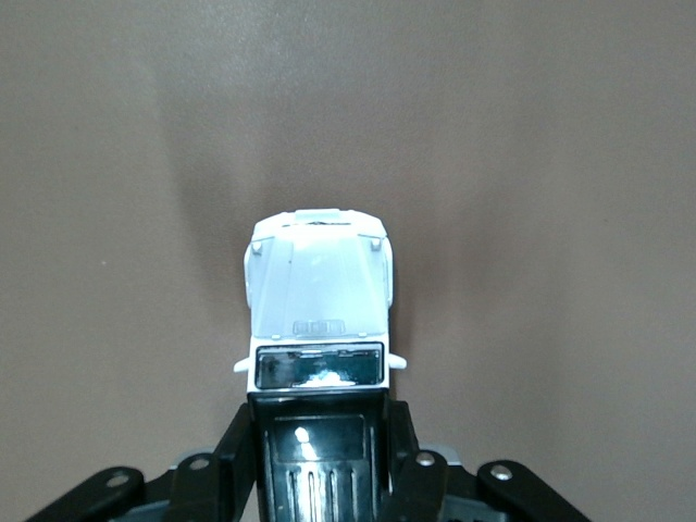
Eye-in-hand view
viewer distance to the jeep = 5.4 inches
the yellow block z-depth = not in view
